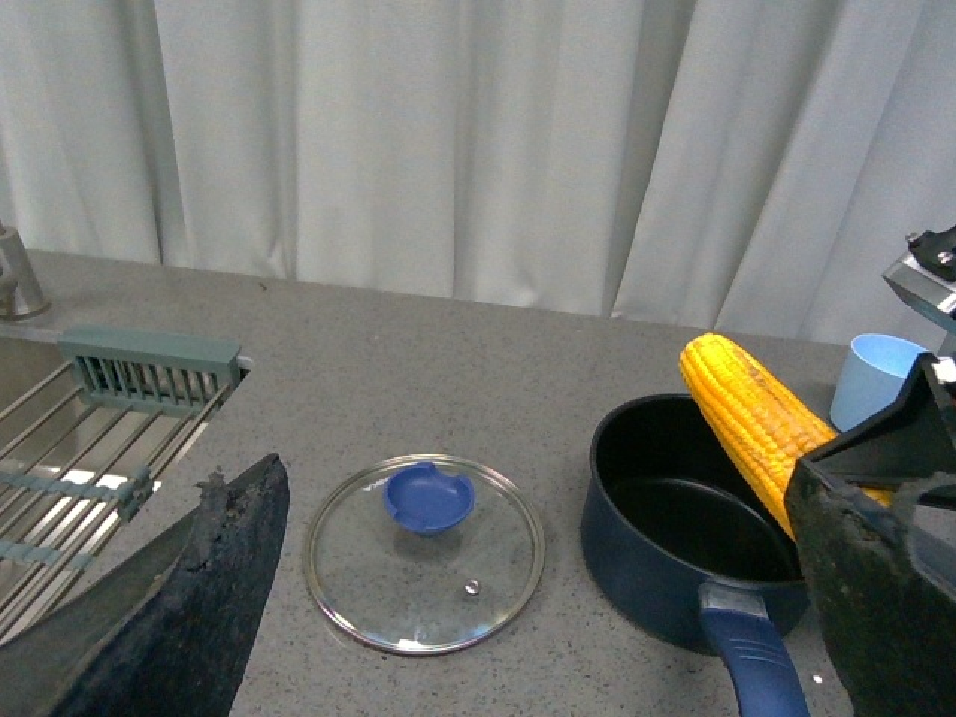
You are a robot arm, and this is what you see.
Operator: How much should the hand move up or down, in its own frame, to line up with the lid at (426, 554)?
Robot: Down by 25.3 cm.
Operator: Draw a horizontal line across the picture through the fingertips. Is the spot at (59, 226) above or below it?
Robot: Above.
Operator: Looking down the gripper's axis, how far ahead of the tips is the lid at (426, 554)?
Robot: Approx. 21.6 cm.
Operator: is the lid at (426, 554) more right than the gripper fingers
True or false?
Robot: false
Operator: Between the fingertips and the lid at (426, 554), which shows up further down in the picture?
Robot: The lid at (426, 554).
